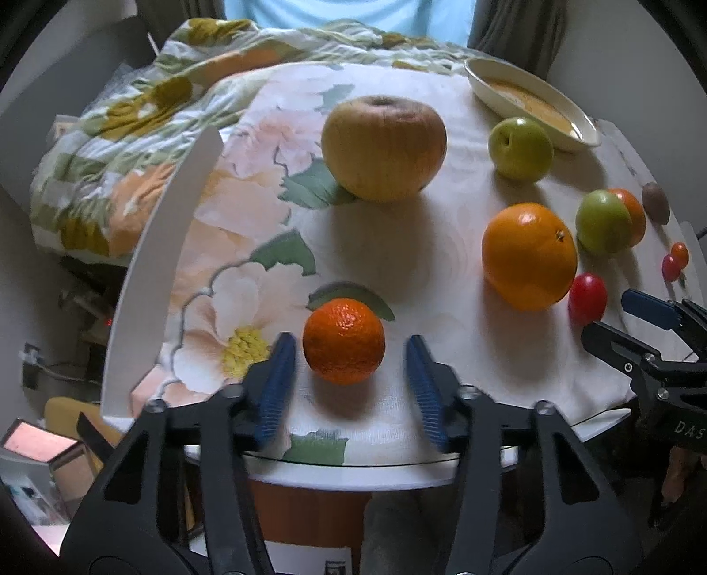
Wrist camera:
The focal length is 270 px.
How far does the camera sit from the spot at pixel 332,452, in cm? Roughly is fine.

roughly 9 cm

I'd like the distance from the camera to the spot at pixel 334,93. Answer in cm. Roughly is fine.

roughly 24 cm

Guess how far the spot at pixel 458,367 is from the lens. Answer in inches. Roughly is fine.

roughly 5 in

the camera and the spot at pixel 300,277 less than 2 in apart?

no

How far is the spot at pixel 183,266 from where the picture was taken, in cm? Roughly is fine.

roughly 14 cm

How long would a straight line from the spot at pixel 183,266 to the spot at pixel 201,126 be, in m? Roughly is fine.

roughly 0.57 m

